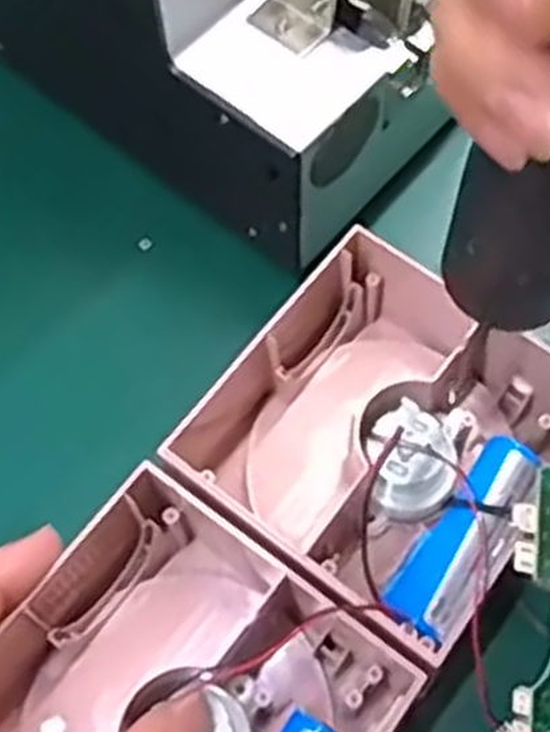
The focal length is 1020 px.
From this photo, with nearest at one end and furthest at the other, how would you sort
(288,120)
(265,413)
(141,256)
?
(288,120) < (265,413) < (141,256)

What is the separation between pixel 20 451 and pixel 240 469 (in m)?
0.086

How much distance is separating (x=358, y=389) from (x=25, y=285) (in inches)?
5.25

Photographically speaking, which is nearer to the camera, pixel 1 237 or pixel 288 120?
pixel 288 120

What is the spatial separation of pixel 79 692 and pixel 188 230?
6.57 inches

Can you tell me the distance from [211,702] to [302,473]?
0.081 meters

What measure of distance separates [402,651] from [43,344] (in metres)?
0.180

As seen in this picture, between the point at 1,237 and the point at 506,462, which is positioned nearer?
the point at 506,462

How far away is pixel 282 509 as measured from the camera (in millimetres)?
333

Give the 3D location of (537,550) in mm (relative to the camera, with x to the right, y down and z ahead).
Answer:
(73, 51, 286)

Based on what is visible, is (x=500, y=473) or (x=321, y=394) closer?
(x=500, y=473)

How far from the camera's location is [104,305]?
15.22 inches

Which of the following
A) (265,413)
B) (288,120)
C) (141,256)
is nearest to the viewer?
(288,120)

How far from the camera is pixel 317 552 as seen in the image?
307 millimetres

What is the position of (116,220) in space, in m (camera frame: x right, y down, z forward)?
(-0.061, -0.057, 0.392)

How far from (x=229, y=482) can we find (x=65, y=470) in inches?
2.81

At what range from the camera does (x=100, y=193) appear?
15.62 inches

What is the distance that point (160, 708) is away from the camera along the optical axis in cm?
27.1

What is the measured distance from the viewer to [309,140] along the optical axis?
30.8cm

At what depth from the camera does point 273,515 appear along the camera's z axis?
0.333 m

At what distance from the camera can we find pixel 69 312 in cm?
38.7

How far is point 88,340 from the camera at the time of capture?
0.386m

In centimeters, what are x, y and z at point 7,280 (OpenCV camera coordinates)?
(-10.0, -3.3, 38.9)
